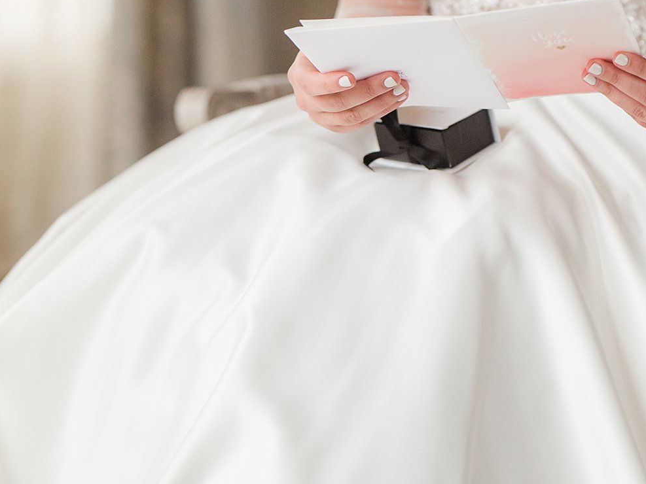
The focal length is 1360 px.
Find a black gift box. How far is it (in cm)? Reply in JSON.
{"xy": [432, 141], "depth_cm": 98.1}
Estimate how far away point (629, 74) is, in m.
0.886
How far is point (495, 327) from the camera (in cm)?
85.3
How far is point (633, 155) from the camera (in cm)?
100.2
